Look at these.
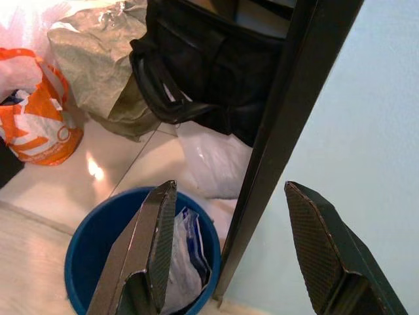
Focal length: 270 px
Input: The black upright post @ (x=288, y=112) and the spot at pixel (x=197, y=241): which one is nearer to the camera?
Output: black upright post @ (x=288, y=112)
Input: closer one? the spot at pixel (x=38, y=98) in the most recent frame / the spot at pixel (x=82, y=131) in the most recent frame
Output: spot at pixel (x=38, y=98) in the most recent frame
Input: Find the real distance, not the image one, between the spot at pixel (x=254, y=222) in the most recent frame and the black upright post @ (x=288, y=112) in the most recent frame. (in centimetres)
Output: 19.6
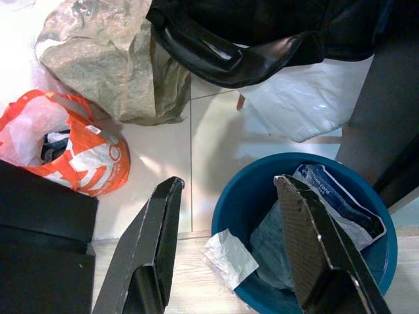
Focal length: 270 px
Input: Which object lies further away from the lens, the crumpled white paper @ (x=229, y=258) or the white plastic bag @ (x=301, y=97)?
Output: white plastic bag
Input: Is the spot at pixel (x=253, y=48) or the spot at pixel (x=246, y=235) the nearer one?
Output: spot at pixel (x=253, y=48)
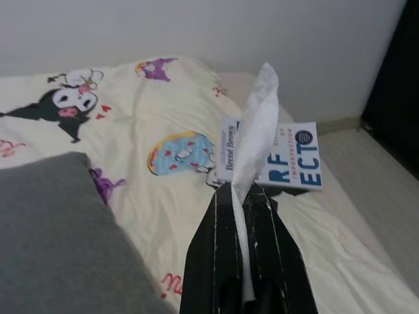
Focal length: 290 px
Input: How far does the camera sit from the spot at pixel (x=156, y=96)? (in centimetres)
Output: 69.9
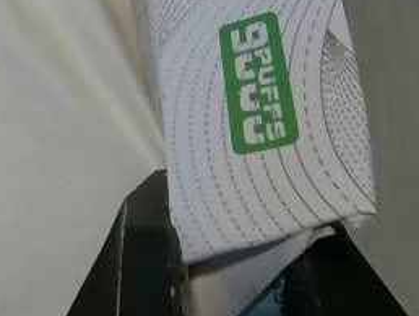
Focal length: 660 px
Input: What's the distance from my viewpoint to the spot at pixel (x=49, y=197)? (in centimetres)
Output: 10.9
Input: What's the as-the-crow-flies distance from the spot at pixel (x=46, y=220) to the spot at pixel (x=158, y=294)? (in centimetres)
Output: 3.8
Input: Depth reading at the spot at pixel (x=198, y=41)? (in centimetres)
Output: 10.1
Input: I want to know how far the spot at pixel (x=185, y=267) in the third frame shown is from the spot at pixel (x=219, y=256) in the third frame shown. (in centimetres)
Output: 0.9
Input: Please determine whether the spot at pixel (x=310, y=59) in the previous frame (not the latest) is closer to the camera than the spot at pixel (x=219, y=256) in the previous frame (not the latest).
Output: No
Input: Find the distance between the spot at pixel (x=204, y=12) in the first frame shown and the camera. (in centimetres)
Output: 47.4
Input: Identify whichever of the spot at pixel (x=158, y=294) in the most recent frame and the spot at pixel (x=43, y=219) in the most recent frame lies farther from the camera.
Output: spot at pixel (x=43, y=219) in the most recent frame
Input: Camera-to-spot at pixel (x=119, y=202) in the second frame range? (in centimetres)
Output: 92.3
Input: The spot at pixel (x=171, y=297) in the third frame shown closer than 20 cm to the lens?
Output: No
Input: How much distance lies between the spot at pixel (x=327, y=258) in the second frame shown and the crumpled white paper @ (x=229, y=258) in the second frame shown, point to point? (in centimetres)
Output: 45.9
